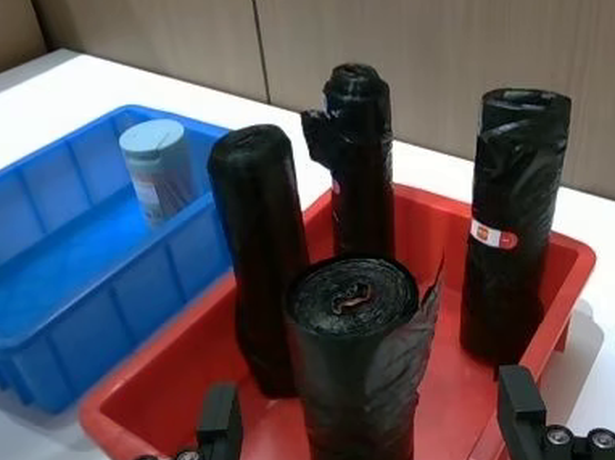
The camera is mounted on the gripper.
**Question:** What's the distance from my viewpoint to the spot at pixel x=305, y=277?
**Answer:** It's about 22.8 cm away.

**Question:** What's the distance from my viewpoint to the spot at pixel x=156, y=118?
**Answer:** It's about 54.2 cm away.

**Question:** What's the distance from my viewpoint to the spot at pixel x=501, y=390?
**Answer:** It's about 15.3 cm away.

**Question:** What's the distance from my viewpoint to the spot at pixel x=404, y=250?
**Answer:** It's about 44.3 cm away.

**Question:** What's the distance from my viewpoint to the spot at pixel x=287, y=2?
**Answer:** It's about 60.7 cm away.

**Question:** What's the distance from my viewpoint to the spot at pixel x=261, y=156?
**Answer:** It's about 29.4 cm away.

